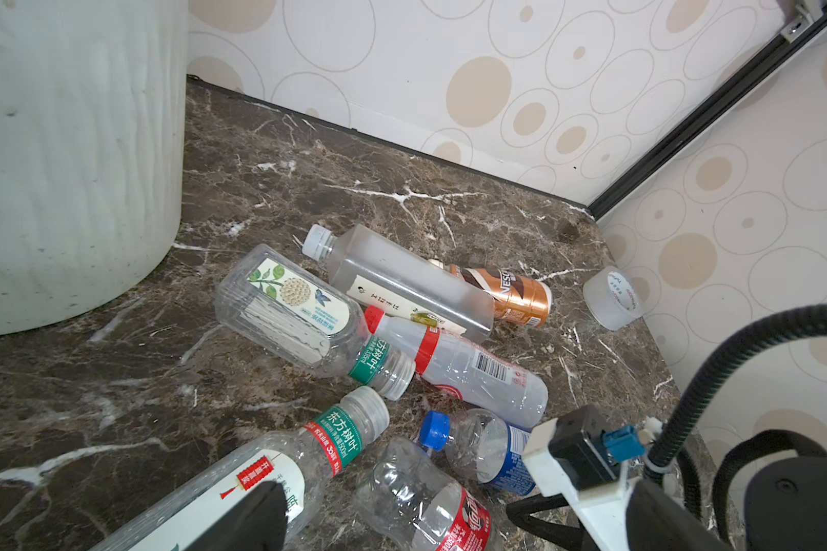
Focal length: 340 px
Calculate the tool-frame translation, excluding approach, that aligns the gripper with the red-label bottle seen at [436, 519]. Answer: 1.2 cm to the left, 15.4 cm down
If the end effector should aim straight at the long white-label bottle seen at [205, 510], what in-plane move is needed? Answer: 13.4 cm to the left, 8.8 cm down
Given the gripper's current pointing direction, how far ahead of the fingertips is the red-label bottle seen at [436, 519]? Answer: 9.7 cm
